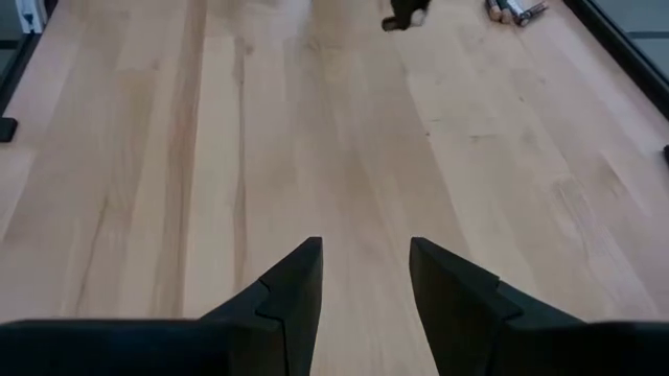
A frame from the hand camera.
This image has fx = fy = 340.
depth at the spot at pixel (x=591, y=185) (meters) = 0.338
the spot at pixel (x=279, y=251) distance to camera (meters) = 0.277
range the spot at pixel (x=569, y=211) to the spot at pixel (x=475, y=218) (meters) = 0.096
